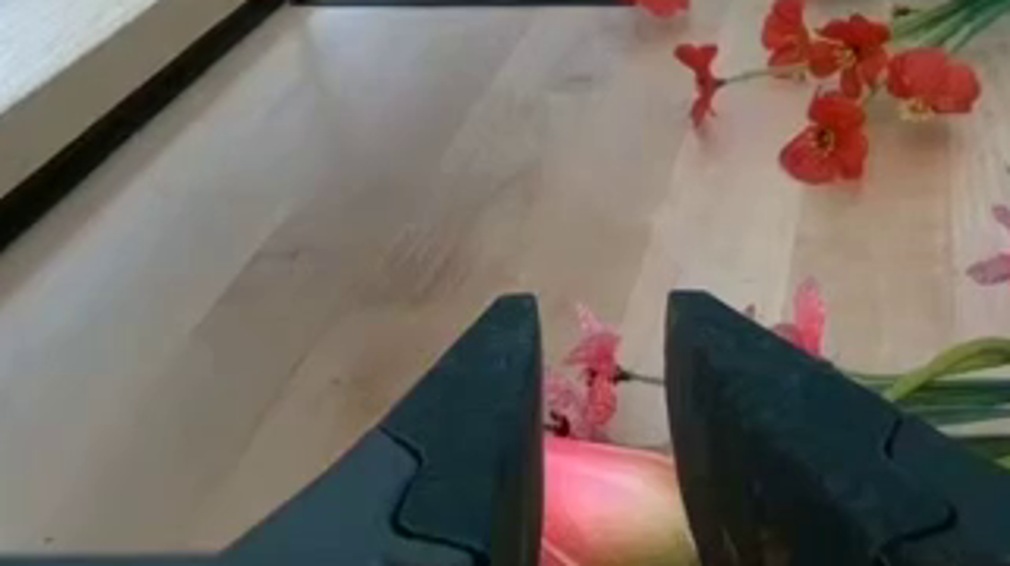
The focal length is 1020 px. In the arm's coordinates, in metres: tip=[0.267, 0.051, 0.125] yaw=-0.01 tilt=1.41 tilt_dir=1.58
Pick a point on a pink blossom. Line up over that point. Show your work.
Pink blossom: at (608, 520)
Going straight down, the gripper lands: below the picture
Gap right in the picture ~ -0.001 m
Gap up in the picture ~ 0.047 m
Picture right, in the arm's axes = (cos(yaw), sin(yaw)) = (cos(-0.01), sin(-0.01)) = (1.000, -0.010)
Picture up, in the arm's axes = (-sin(yaw), cos(yaw)) = (0.010, 1.000)
Move = gap right * picture right + gap up * picture up = -0.001 * (1.000, -0.010) + 0.047 * (0.010, 1.000) = (-0.001, 0.047) m
Goal = tip + move = (0.267, 0.051) + (-0.001, 0.047) = (0.266, 0.098) m
Distance to move = sqrt((-0.001)**2 + 0.047**2) = 0.047 m
Lined up before moving (within 0.02 m)? 0.047 >= 0.02, so no
